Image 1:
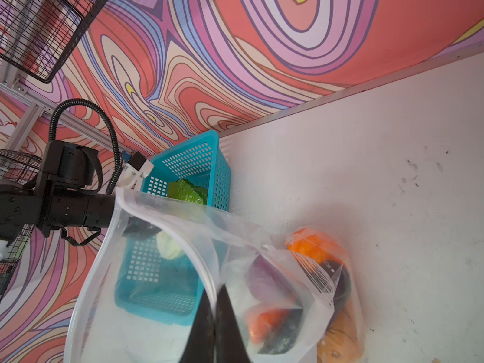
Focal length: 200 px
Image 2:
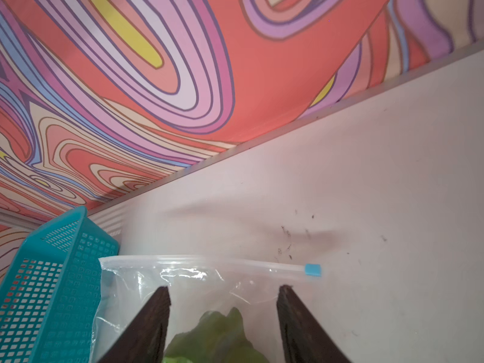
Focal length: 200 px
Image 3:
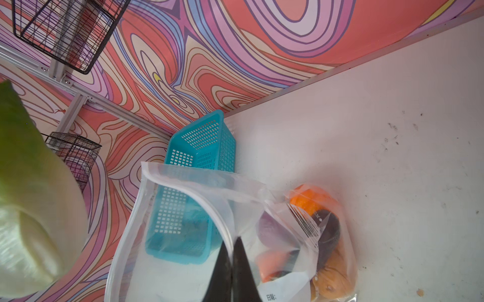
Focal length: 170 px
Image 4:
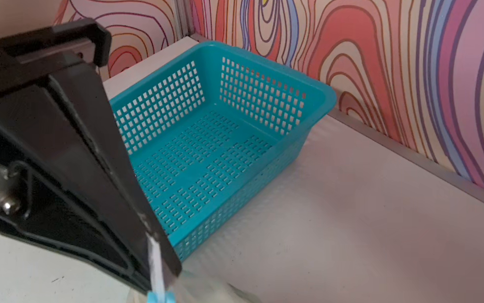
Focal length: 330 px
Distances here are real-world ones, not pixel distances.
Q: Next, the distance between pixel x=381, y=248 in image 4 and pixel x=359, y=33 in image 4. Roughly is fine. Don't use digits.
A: two hundred ninety millimetres
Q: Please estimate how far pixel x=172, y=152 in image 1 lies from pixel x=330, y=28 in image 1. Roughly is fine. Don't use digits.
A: four hundred three millimetres
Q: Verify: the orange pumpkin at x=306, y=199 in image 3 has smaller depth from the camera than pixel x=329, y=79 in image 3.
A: yes
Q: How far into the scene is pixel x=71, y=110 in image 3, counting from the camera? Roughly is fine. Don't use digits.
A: six hundred twenty-two millimetres
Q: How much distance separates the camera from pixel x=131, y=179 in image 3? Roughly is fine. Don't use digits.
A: seven hundred fifty-five millimetres
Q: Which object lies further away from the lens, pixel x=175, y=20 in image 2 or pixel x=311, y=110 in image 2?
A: pixel x=311, y=110 in image 2
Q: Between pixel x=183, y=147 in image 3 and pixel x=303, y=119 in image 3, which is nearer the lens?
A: pixel x=303, y=119 in image 3
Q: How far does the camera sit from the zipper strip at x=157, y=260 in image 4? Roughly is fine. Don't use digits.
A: one hundred three millimetres
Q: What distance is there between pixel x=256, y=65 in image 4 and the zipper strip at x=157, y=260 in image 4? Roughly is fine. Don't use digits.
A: four hundred sixty-nine millimetres
